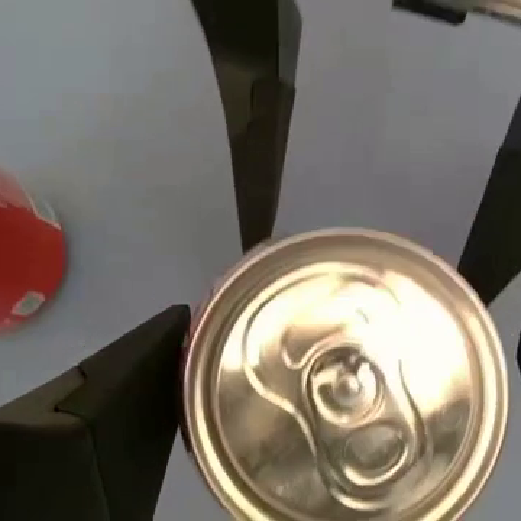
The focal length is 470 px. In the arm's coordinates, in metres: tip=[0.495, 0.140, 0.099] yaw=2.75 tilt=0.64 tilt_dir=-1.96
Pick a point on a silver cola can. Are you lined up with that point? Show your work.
Silver cola can: at (343, 384)
Going straight down, the gripper lands at: (369, 344)
Error right in the picture ≈ -0.007 m
Error up in the picture ≈ -0.009 m
Picture right, in the arm's axes = (cos(yaw), sin(yaw)) = (cos(2.75), sin(2.75)) = (-0.924, 0.382)
Picture up, in the arm's axes = (-sin(yaw), cos(yaw)) = (-0.382, -0.924)
Move = error right * picture right + error up * picture up = -0.007 * (-0.924, 0.382) + (-0.009) * (-0.382, -0.924) = (0.010, 0.006) m
New position = tip + move = (0.495, 0.140) + (0.010, 0.006) = (0.505, 0.146) m
Length of the move = sqrt(0.010^2 + 0.006^2) = 0.012 m
Lined up (within 0.02 m)? 0.012 < 0.02, so yes
